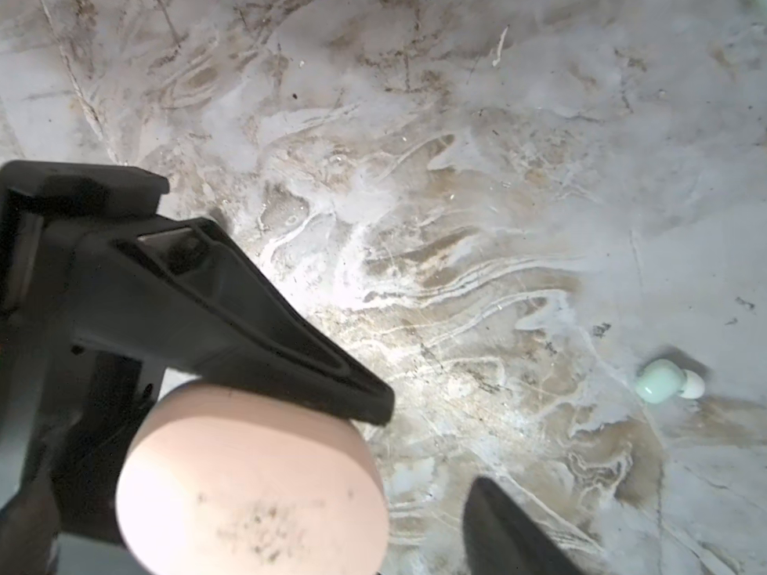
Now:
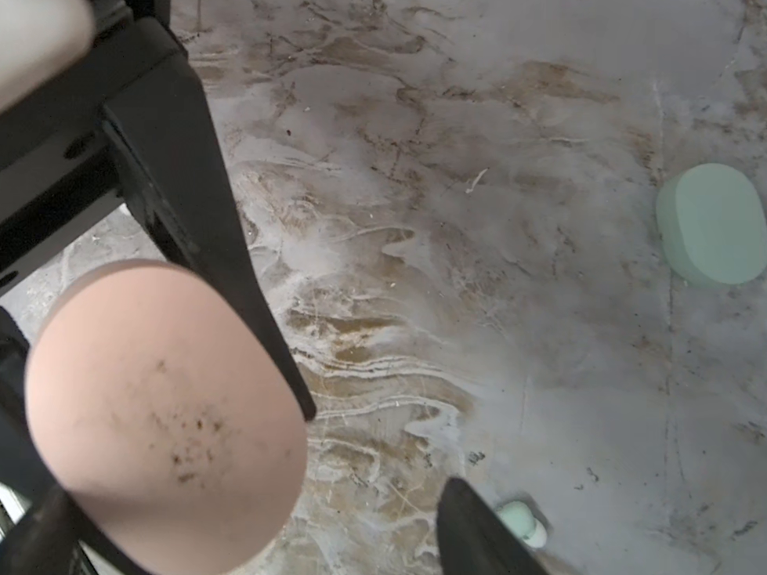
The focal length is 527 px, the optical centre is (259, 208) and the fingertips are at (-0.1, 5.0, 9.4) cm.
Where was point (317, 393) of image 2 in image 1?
[420, 324]
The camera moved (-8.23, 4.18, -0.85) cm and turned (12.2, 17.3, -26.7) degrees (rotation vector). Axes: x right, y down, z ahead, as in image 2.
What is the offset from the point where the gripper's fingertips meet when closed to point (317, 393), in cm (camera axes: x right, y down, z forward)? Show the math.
In image 1: (420, 324)
Lens distortion: small
Without the rotation = (420, 324) rotated by (-12.2, -17.3, 26.7) degrees = (168, 469)
Shift in x = 168 - 317 = -149 px
Pixels from centre = 168 - 259 = -91 px
Depth = (focal length × move right - pixels from centre × move ahead) / shift = (527 × (-8.23) - (-91) × (-0.85)) / (-149) = (-4337.21 - 77.35) / (-149) = -4414.56 / (-149) = 29.6 cm
Right of the camera ≈ 3.3 cm
Down from the camera ≈ 9.7 cm
From the fingertips = (right, down, depth) - fingertips = (3.3, 9.7, 29.6) - (-0.1, 5.0, 9.4) = (3.4, 4.7, 20.2) cm
Between the fingers? no
